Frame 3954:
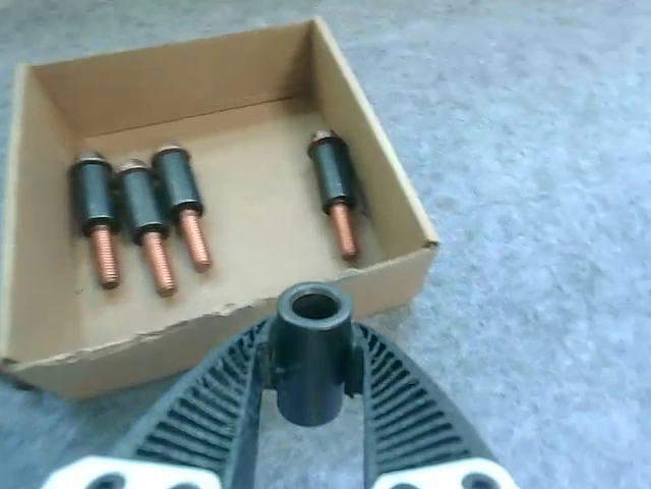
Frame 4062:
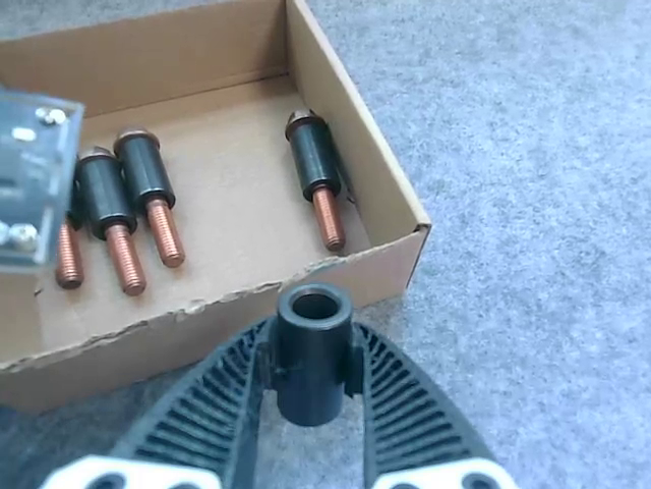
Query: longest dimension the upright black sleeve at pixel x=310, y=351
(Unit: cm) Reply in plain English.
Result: The actual length of the upright black sleeve at pixel x=310, y=351 is close to 4.1 cm.
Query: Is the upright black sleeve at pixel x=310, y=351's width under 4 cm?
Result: Yep.
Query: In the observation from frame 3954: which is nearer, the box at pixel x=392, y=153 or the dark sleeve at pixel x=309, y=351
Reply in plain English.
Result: For the box at pixel x=392, y=153 versus the dark sleeve at pixel x=309, y=351, closer to the camera is the dark sleeve.
